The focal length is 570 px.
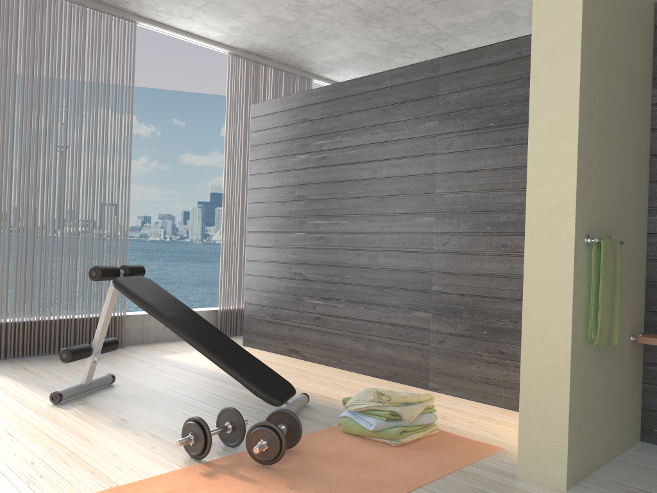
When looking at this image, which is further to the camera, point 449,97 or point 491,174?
point 449,97

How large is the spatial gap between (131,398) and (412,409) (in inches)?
63.7

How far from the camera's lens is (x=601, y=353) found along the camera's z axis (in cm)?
238

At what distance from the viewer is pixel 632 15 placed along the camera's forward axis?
2.57 meters

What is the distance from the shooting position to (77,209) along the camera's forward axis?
4.46 m

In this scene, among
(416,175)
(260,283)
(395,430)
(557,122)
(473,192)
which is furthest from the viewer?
(260,283)

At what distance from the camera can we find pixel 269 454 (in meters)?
2.26

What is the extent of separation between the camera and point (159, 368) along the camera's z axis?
13.1ft

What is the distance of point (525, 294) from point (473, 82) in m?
1.69

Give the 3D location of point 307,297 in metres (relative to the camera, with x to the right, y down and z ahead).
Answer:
(-0.17, 0.40, 4.48)

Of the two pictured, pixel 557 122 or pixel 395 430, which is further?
pixel 395 430

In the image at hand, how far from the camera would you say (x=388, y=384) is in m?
3.78

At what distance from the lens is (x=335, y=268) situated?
14.0 ft

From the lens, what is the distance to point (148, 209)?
3271cm

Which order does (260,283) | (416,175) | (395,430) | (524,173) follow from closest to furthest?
(395,430) → (524,173) → (416,175) → (260,283)

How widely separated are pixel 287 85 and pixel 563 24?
410cm

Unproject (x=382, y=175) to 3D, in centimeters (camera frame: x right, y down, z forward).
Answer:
(37, -49, 397)

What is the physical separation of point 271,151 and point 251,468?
3101 millimetres

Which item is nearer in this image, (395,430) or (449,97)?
(395,430)

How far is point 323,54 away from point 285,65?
0.53 metres

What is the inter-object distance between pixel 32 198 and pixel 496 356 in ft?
11.4

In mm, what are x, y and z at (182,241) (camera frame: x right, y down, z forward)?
(-8518, -281, 33205)

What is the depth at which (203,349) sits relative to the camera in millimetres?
2913
